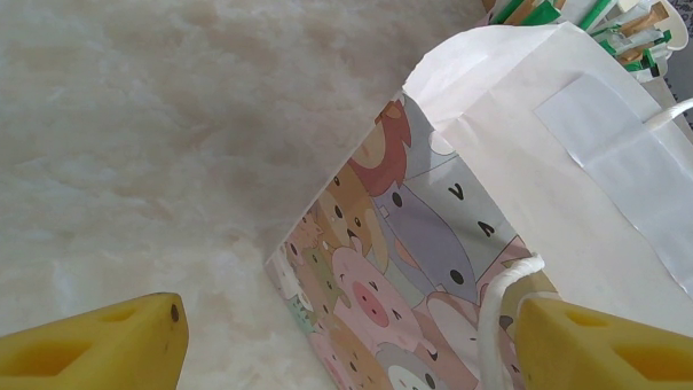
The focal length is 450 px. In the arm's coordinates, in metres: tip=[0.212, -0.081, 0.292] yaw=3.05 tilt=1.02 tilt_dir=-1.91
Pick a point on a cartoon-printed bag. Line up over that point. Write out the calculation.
Cartoon-printed bag: at (540, 172)
Where the gripper would land: (202, 380)
Error right in the image ≈ 0.151 m
Error up in the image ≈ 0.103 m
Image right, in the arm's axes = (cos(yaw), sin(yaw)) = (cos(3.05), sin(3.05)) = (-0.996, 0.091)
Image up, in the arm's axes = (-sin(yaw), cos(yaw)) = (-0.091, -0.996)
Move = error right × image right + error up × image up = 0.151 × (-0.996, 0.091) + 0.103 × (-0.091, -0.996) = (-0.160, -0.089) m
Goal = tip + move = (0.212, -0.081) + (-0.160, -0.089) = (0.052, -0.170) m
Distance to move = √((-0.160)² + (-0.089)²) = 0.183 m
Lined up before moving (within 0.02 m)? 0.183 ≥ 0.02, so no
